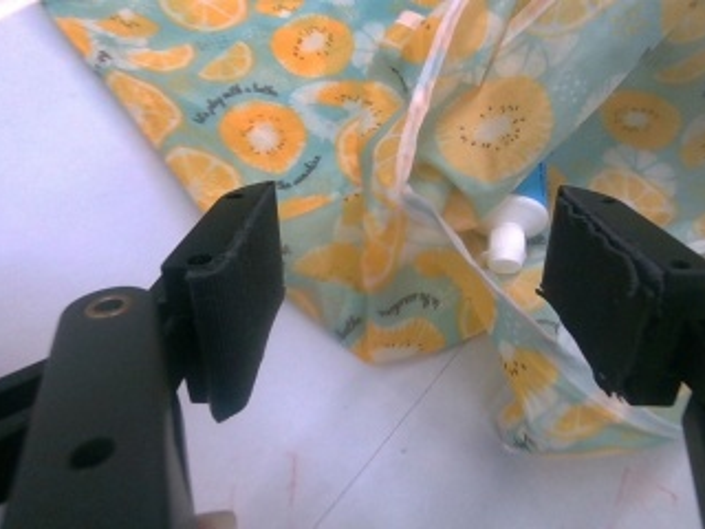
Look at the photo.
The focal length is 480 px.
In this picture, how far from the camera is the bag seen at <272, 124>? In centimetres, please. Its depth is about 24.2cm.
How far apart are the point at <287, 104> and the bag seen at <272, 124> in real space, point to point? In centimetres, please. Around 1.6cm.
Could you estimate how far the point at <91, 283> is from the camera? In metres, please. Depth: 0.211m.
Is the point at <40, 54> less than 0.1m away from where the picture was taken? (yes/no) No
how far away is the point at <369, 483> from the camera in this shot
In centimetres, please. That's 18.5cm.
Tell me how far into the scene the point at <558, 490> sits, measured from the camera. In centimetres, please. It's about 18.8cm away.
